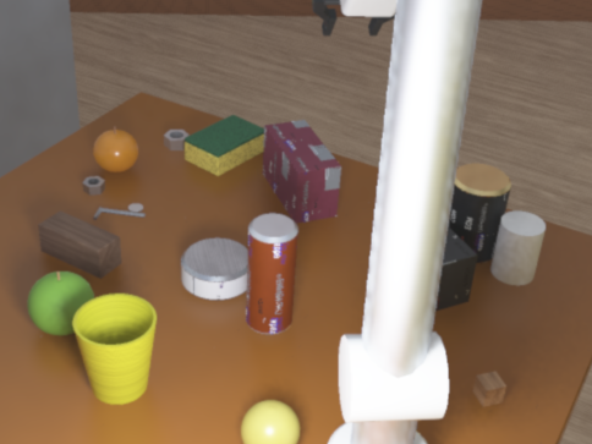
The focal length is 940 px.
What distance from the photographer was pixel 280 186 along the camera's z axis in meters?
1.274

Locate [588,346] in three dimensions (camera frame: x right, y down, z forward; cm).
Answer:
(33.6, 14.3, 106.8)

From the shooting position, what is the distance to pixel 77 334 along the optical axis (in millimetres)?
911

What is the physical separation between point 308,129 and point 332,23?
0.315 meters

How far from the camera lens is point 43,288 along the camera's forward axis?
3.310ft

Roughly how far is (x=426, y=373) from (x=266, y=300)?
0.280 metres

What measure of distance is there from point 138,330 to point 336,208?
0.377m

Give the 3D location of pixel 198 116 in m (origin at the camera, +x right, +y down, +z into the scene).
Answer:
(-0.153, -0.165, 1.475)

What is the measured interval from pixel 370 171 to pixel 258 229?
40.6 centimetres

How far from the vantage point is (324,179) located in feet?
4.000

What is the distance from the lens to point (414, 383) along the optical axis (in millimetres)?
787

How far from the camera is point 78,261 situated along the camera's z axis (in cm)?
113.1

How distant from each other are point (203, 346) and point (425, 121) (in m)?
0.469

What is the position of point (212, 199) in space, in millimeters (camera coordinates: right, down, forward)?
(-114, -30, 1280)

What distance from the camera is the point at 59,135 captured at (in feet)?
8.641

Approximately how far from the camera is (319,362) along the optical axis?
1.024m

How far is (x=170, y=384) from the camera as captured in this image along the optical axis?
0.986 metres

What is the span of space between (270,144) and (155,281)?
0.894 feet
